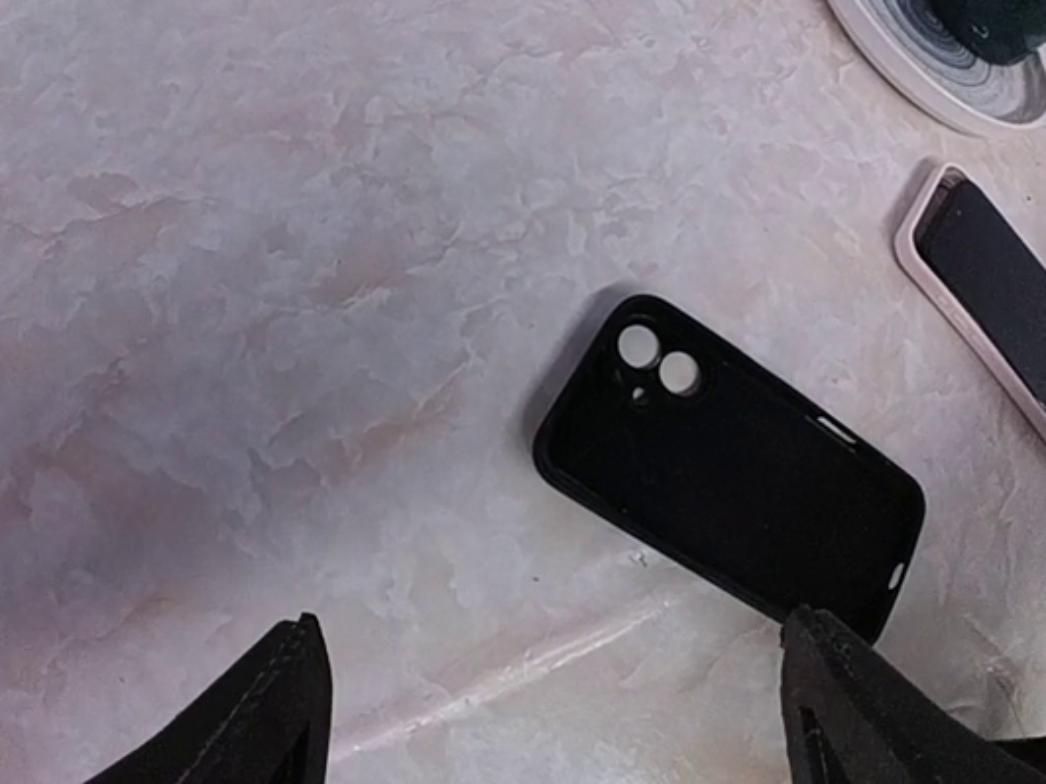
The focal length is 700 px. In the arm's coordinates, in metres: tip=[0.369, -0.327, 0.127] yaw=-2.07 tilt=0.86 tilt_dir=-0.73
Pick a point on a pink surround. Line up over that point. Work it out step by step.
Pink surround: pixel (1005, 313)
Going straight down, the gripper lands at: (458, 613)
Error right in the picture ≈ 0.257 m
Error up in the picture ≈ 0.113 m
Picture right, in the arm's axes = (cos(yaw), sin(yaw)) = (cos(-2.07), sin(-2.07)) = (-0.479, -0.878)
Picture up, in the arm's axes = (-sin(yaw), cos(yaw)) = (0.878, -0.479)
Move = error right × picture right + error up × picture up = 0.257 × (-0.479, -0.878) + 0.113 × (0.878, -0.479) = (-0.024, -0.280) m
Goal = tip + move = (0.369, -0.327) + (-0.024, -0.280) = (0.345, -0.607) m
Distance to move = √((-0.024)² + (-0.280)²) = 0.281 m
Lined up to begin with (within 0.02 m)? 0.281 ≥ 0.02, so no
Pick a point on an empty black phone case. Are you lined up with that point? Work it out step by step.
Empty black phone case: pixel (730, 474)
Going straight down, the gripper lands at: (458, 613)
Error right in the picture ≈ 0.095 m
Error up in the picture ≈ 0.045 m
Picture right, in the arm's axes = (cos(yaw), sin(yaw)) = (cos(-2.07), sin(-2.07)) = (-0.479, -0.878)
Picture up, in the arm's axes = (-sin(yaw), cos(yaw)) = (0.878, -0.479)
Move = error right × picture right + error up × picture up = 0.095 × (-0.479, -0.878) + 0.045 × (0.878, -0.479) = (-0.006, -0.105) m
Goal = tip + move = (0.369, -0.327) + (-0.006, -0.105) = (0.363, -0.432) m
Distance to move = √((-0.006)² + (-0.105)²) = 0.105 m
Lined up (within 0.02 m)? 0.105 ≥ 0.02, so no
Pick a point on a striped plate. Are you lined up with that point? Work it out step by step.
Striped plate: pixel (858, 8)
Going straight down, the gripper lands at: (458, 613)
Error right in the picture ≈ 0.196 m
Error up in the picture ≈ 0.273 m
Picture right, in the arm's axes = (cos(yaw), sin(yaw)) = (cos(-2.07), sin(-2.07)) = (-0.479, -0.878)
Picture up, in the arm's axes = (-sin(yaw), cos(yaw)) = (0.878, -0.479)
Move = error right × picture right + error up × picture up = 0.196 × (-0.479, -0.878) + 0.273 × (0.878, -0.479) = (0.146, -0.303) m
Goal = tip + move = (0.369, -0.327) + (0.146, -0.303) = (0.515, -0.630) m
Distance to move = √(0.146² + (-0.303)²) = 0.336 m
Lined up (within 0.02 m)? 0.336 ≥ 0.02, so no
